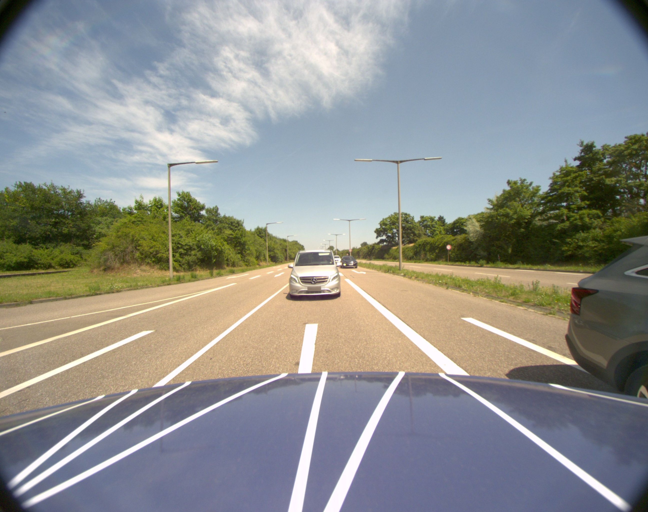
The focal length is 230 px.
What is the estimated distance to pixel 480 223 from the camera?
2663cm

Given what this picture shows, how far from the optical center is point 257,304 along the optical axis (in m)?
8.39

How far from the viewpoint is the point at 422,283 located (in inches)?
473

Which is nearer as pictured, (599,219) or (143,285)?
(143,285)

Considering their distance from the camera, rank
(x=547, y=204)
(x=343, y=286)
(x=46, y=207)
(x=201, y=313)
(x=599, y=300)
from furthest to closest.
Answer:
(x=46, y=207) → (x=547, y=204) → (x=343, y=286) → (x=201, y=313) → (x=599, y=300)

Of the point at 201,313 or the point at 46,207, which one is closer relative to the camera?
the point at 201,313

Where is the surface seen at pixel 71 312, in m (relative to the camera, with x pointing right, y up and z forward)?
(-9.06, -1.92, 8.11)

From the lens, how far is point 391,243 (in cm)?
6837

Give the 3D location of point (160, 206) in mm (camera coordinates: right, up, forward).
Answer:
(-20692, 6533, 28657)

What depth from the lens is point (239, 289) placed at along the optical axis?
1271 cm

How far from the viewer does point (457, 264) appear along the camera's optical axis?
26.1 meters

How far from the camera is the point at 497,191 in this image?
27.4 meters

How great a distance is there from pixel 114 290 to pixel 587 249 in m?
31.9

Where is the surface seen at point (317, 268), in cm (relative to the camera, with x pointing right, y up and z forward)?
(-27, -38, 848)

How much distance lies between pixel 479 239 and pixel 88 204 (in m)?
62.4

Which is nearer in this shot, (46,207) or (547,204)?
(547,204)

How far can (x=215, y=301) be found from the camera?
9208 mm

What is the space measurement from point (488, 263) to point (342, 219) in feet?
88.8

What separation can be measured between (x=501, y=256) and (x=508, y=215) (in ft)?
15.2

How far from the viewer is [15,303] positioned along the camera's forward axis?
9130mm

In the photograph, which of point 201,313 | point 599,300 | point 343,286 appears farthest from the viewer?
point 343,286

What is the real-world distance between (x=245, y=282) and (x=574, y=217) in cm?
2676

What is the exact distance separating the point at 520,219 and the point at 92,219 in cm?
7138
